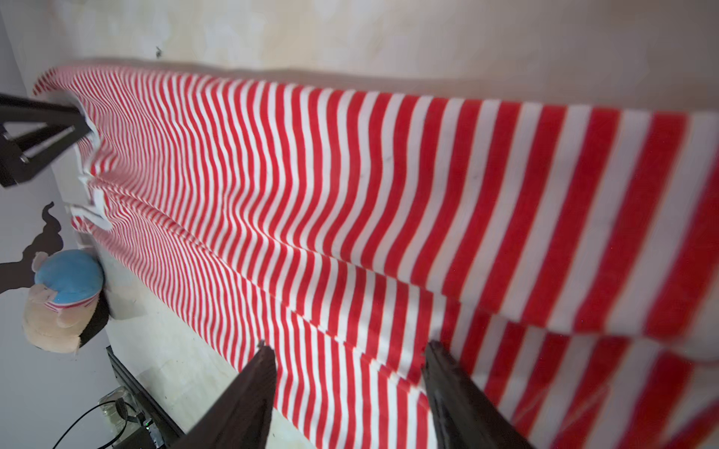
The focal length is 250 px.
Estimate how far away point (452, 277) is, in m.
0.087
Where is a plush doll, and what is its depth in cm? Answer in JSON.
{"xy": [61, 306], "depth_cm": 39.0}
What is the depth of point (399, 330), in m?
0.105
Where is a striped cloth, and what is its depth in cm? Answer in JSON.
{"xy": [338, 225], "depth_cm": 10.9}
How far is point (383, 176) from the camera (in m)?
0.095
